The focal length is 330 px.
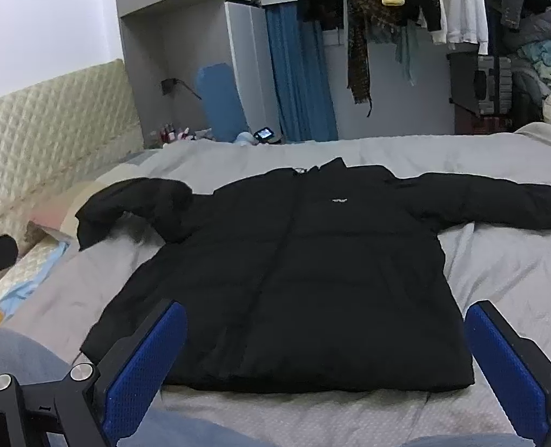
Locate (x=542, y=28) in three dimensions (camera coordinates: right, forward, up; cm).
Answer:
(165.1, 131.2, 124.6)

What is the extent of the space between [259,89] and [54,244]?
64.69 inches

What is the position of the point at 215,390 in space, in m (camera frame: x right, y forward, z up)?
(-0.087, 0.408, -0.226)

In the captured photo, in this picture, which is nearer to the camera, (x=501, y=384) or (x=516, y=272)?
(x=501, y=384)

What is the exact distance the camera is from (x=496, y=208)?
56.8 centimetres

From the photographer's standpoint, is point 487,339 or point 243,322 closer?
point 487,339

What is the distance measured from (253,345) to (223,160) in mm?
940

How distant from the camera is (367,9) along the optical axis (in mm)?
1279

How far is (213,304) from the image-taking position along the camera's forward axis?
48.1cm

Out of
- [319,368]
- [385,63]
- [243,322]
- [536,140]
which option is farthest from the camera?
[385,63]

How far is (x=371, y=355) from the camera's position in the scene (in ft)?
1.135

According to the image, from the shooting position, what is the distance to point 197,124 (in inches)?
76.98

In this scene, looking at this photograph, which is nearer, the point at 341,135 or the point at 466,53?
the point at 466,53

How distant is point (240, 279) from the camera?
0.532 m

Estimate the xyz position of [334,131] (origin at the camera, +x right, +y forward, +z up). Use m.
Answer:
(0.472, 2.623, 0.756)

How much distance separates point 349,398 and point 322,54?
2449 millimetres

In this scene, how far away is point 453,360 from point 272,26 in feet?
8.284

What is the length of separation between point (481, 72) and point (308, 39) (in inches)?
50.65

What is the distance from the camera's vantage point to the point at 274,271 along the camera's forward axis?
0.538 metres

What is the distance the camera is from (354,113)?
2547mm

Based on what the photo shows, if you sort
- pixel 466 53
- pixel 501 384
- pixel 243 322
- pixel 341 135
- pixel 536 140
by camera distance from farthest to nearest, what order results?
pixel 341 135 → pixel 466 53 → pixel 536 140 → pixel 243 322 → pixel 501 384

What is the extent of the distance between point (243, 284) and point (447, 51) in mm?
2531

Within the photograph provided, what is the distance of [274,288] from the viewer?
19.25 inches
